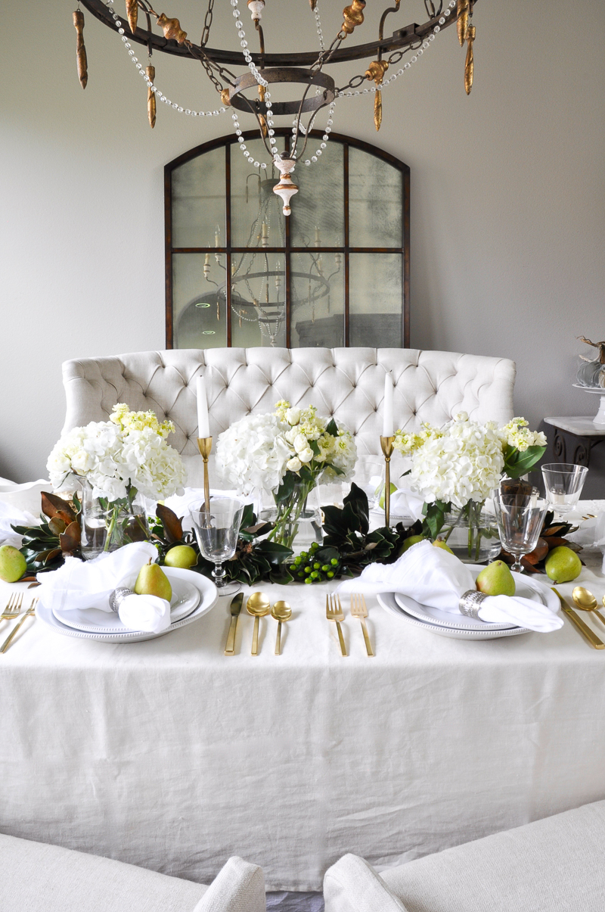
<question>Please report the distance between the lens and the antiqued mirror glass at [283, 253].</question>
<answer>about 3.467 m</answer>
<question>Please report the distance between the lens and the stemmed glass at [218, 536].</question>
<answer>about 1.354 m</answer>
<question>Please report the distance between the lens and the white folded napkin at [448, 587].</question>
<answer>about 1.258 m</answer>
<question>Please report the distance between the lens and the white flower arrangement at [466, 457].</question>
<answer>about 1.393 m</answer>
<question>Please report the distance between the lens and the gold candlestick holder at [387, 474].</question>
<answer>about 1.498 m</answer>
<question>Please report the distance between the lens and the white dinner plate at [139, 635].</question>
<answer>about 1.190 m</answer>
